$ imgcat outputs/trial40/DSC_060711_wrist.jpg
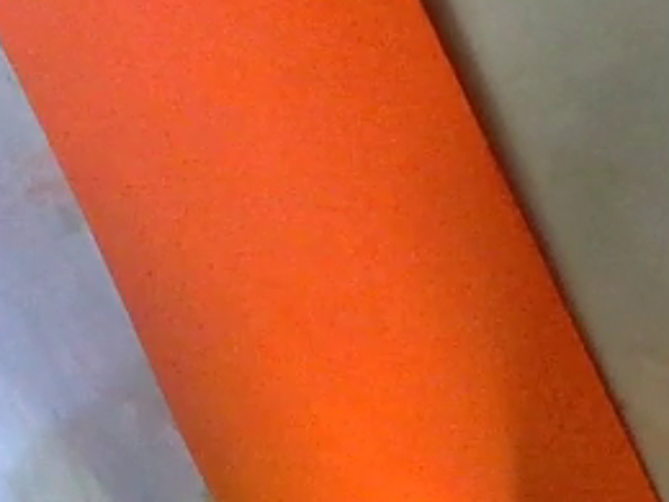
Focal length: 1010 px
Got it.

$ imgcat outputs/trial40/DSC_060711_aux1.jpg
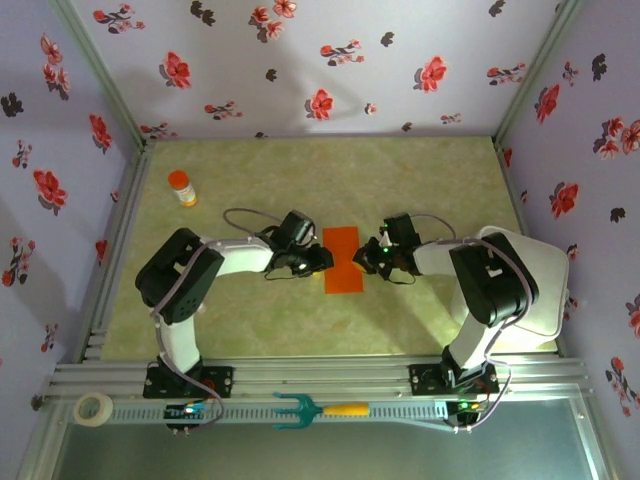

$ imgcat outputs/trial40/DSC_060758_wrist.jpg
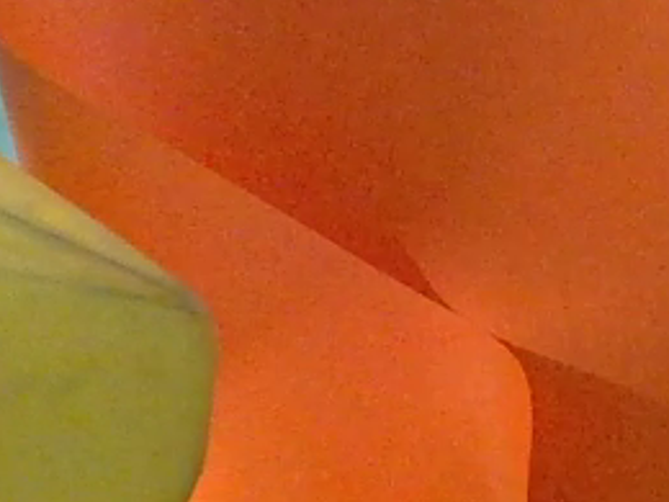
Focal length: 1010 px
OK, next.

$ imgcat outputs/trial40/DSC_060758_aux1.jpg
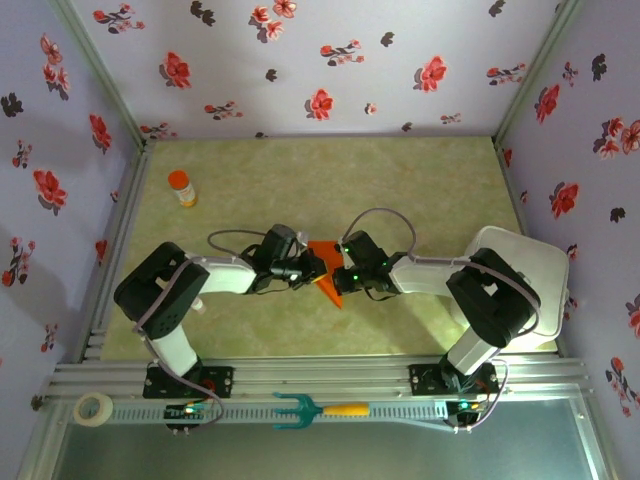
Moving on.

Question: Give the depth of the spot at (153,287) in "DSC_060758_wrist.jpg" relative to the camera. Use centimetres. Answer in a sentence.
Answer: Along the camera's viewing axis, the spot at (153,287) in "DSC_060758_wrist.jpg" is 7.2 centimetres out.

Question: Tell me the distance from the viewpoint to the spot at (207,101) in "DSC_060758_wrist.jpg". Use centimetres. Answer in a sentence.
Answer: As far as I can tell, the spot at (207,101) in "DSC_060758_wrist.jpg" is 11.4 centimetres from the camera.

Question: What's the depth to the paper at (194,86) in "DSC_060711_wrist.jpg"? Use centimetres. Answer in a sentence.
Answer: Measured from the camera, the paper at (194,86) in "DSC_060711_wrist.jpg" is 11.0 centimetres away.

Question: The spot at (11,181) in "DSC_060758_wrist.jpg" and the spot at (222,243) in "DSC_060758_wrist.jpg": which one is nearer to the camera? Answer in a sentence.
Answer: Between the spot at (11,181) in "DSC_060758_wrist.jpg" and the spot at (222,243) in "DSC_060758_wrist.jpg", the one more in the foreground is the spot at (11,181) in "DSC_060758_wrist.jpg".

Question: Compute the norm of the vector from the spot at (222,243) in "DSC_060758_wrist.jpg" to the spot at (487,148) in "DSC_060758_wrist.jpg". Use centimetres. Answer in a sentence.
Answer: From the spot at (222,243) in "DSC_060758_wrist.jpg" to the spot at (487,148) in "DSC_060758_wrist.jpg" it is 3.3 centimetres.

